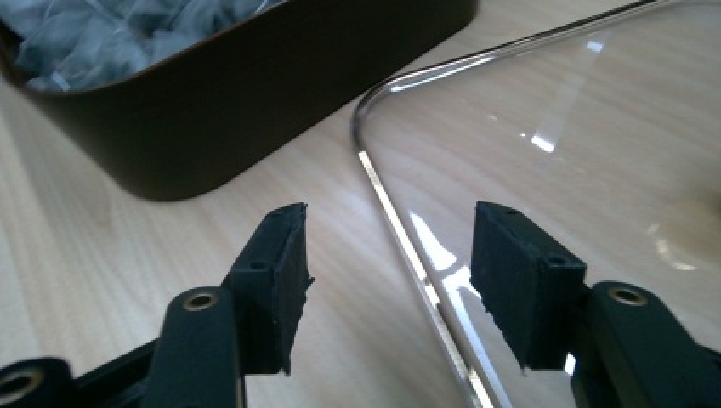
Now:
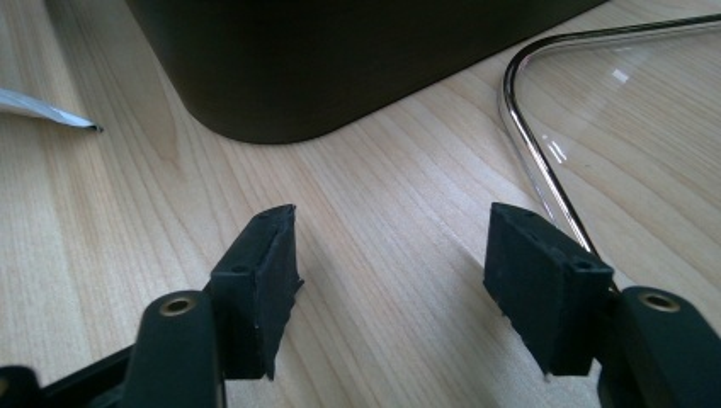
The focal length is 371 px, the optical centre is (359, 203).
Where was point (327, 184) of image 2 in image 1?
[222, 223]
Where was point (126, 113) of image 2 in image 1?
[71, 193]
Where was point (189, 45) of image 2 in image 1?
[94, 143]
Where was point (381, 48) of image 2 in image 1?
[242, 117]
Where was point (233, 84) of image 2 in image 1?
[134, 163]
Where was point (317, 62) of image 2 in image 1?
[191, 138]
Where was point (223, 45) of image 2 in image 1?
[116, 140]
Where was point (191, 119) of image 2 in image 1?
[120, 190]
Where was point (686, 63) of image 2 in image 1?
[501, 80]
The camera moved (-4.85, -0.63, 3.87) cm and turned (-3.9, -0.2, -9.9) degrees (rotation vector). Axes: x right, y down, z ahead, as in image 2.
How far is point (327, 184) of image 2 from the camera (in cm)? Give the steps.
Match in image 1: (222, 223)
Lens distortion: small
With the camera's turn undone = (222, 223) rotated by (3.9, 0.2, 9.9) degrees = (224, 174)
Shift in x = 224 - 327 = -103 px
Pixels from centre = 224 - 359 = -135 px
Depth = (focal length * move right - pixels from centre * move ahead) / shift = (371 * (-4.85) - (-135) * 3.87) / (-103) = (-1799.35 - (-522.45)) / (-103) = -1276.9 / (-103) = 12.4 cm
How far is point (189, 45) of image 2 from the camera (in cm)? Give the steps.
Match in image 1: (94, 143)
Lens distortion: small
With the camera's turn undone = (94, 143) rotated by (3.9, 0.2, 9.9) degrees = (108, 72)
Shift in x = 108 - 189 = -81 px
Pixels from centre = 108 - 359 = -251 px
Depth = (focal length * move right - pixels from centre * move ahead) / shift = (371 * (-4.85) - (-251) * 3.87) / (-81) = (-1799.35 - (-971.37)) / (-81) = -827.98 / (-81) = 10.2 cm
